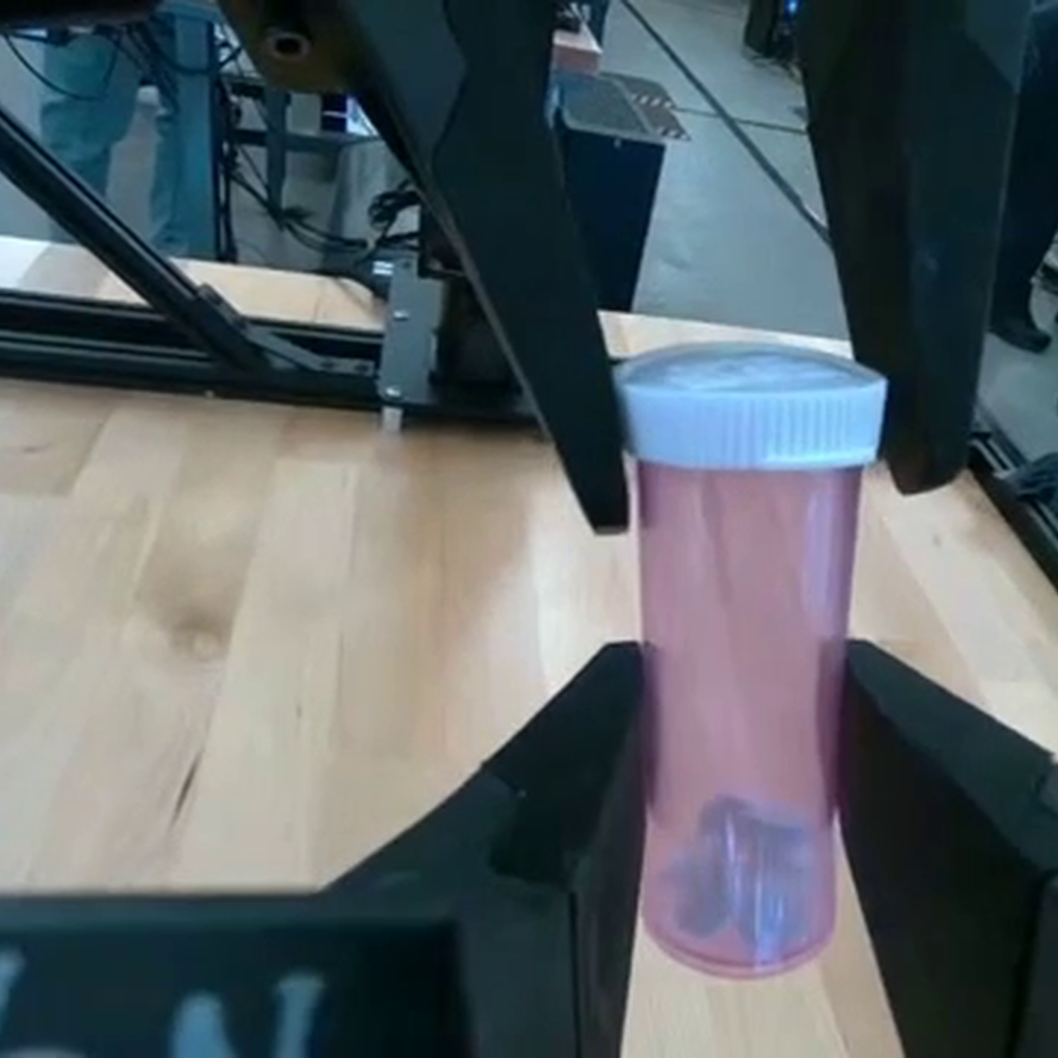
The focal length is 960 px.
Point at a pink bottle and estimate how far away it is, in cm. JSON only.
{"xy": [756, 415], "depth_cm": 8.7}
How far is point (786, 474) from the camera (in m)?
0.09
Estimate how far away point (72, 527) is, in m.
0.46
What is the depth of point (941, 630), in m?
0.55
